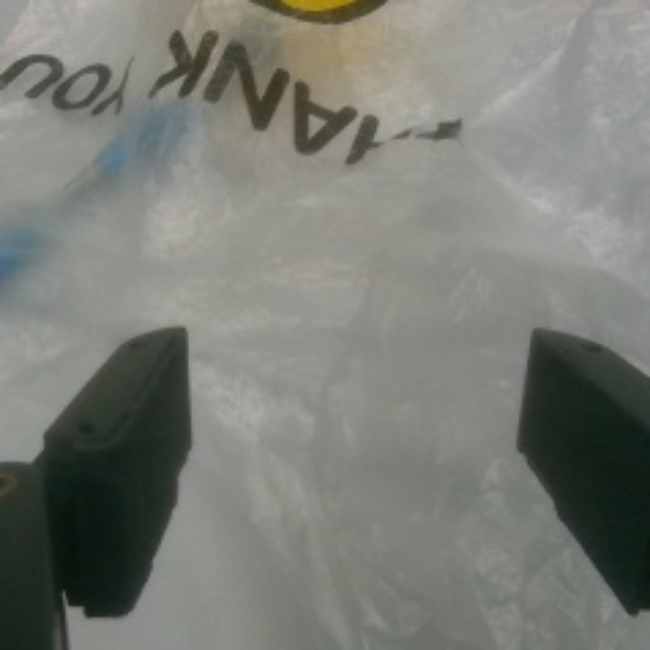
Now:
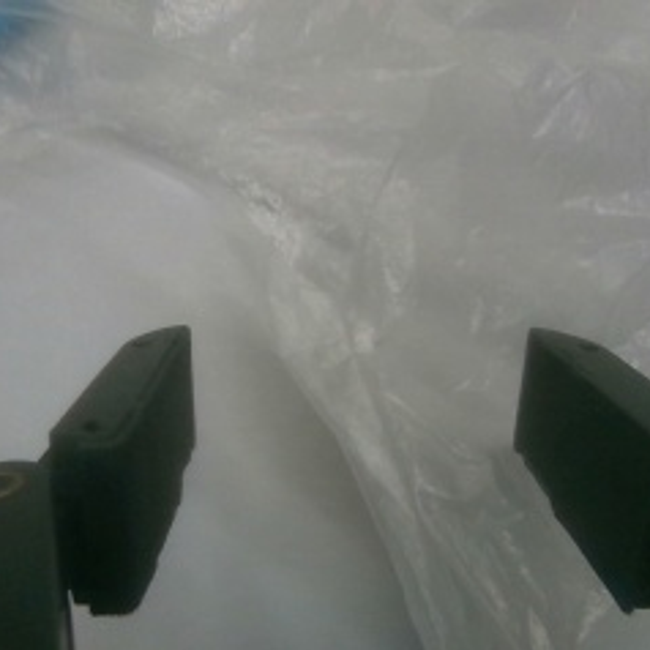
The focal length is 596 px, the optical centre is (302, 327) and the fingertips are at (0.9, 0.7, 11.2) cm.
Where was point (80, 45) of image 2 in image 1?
[85, 267]
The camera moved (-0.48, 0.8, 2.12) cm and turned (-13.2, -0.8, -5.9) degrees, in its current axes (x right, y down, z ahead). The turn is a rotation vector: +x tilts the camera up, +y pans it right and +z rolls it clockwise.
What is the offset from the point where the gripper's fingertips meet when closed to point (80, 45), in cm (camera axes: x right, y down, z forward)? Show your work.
Same point in image 1: (85, 267)
Lens distortion: small
Corrected for the turn = (85, 267) rotated by (13.2, 0.8, 5.9) degrees = (97, 100)
Shift in y = 100 - 45 = 55 px
Pixels from centre = 100 - 327 = -227 px
Depth = (focal length * move down - pixels from centre * move ahead) / shift = (596 * 0.8 - (-227) * 2.12) / 55 = (476.8 - (-481.24)) / 55 = 958.04 / 55 = 17.4 cm
Right of the camera = (x - centre x) * depth / focal length = (80 - 302) * 17.4 / 596 = -6.5 cm
Down from the camera = (y - centre y) * depth / focal length = (45 - 327) * 17.4 / 596 = -8.2 cm
From the fingertips = (right, down, depth) - fingertips = (-6.5, -8.2, 17.4) - (0.9, 0.7, 11.2) = (-7.4, -8.9, 6.2) cm
Is that point where the fingertips would close? no
